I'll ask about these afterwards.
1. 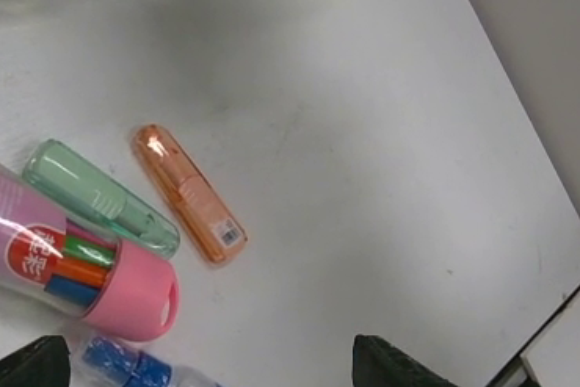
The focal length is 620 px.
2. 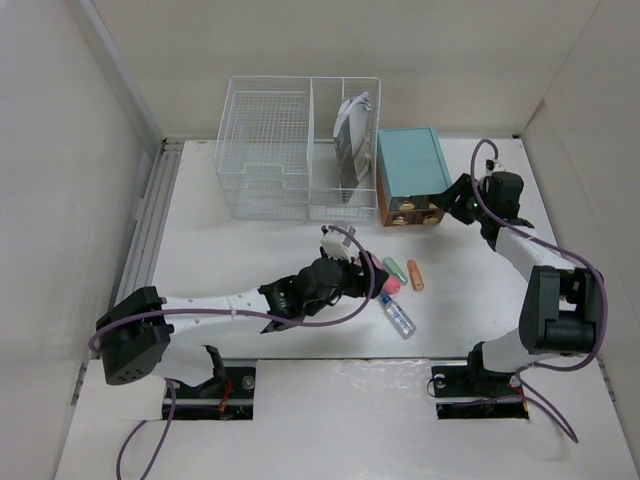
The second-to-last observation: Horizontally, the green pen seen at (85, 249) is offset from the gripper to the left.
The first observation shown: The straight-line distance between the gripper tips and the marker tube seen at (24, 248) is 13 centimeters.
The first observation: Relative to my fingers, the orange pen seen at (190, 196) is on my left.
